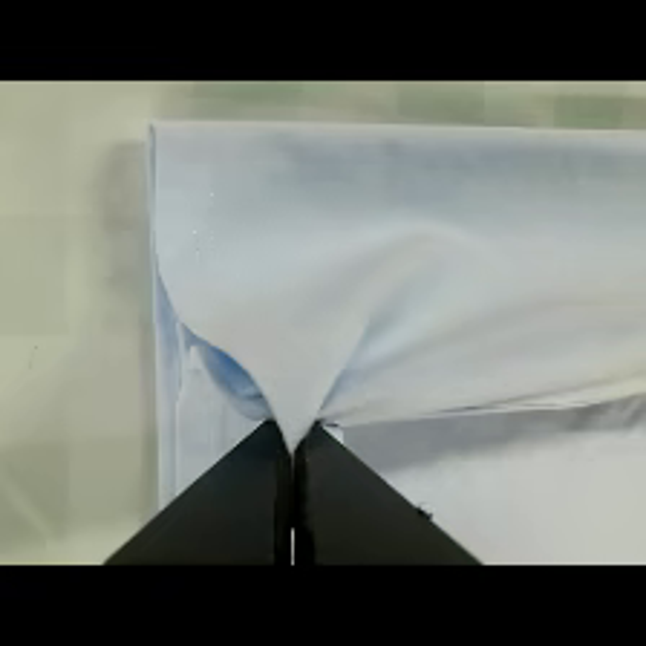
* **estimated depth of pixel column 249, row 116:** 0.235 metres
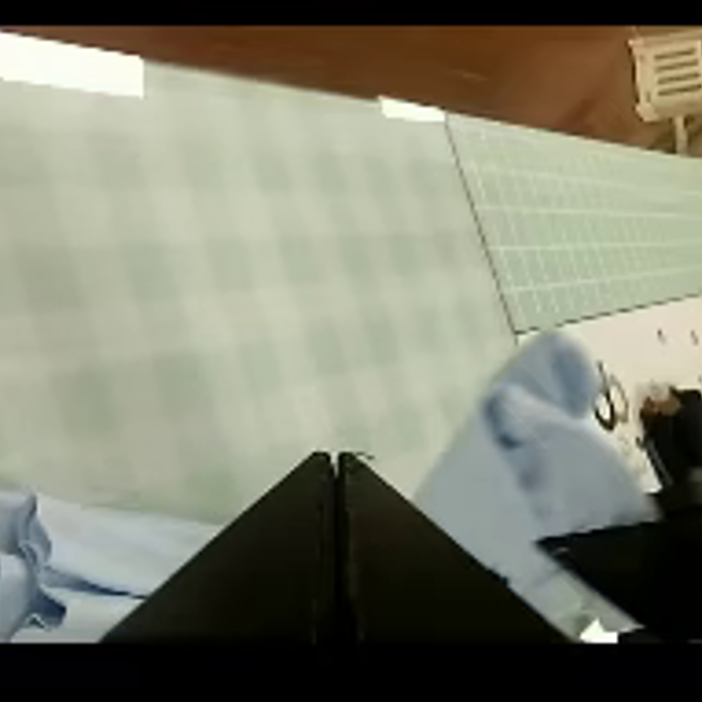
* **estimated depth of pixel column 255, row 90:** 0.712 metres
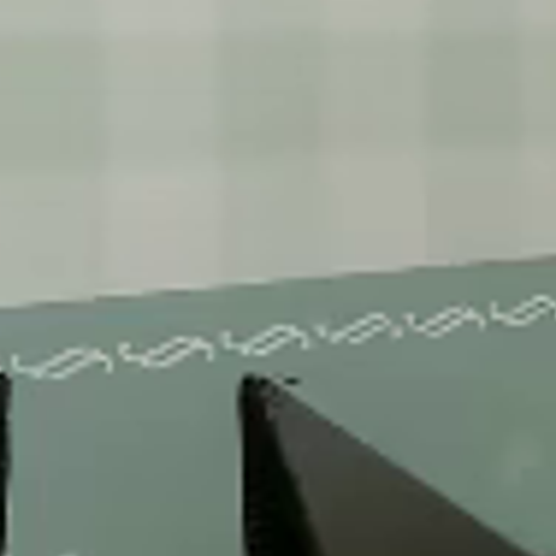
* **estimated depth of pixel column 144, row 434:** 0.426 metres
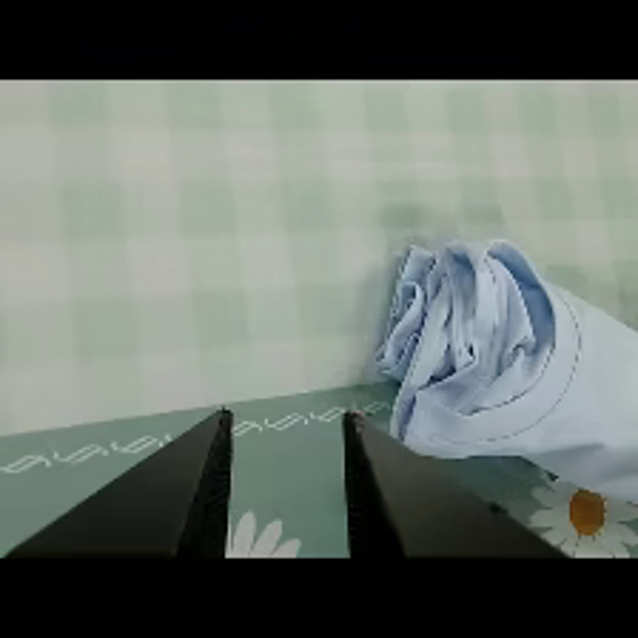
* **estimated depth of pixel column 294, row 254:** 0.490 metres
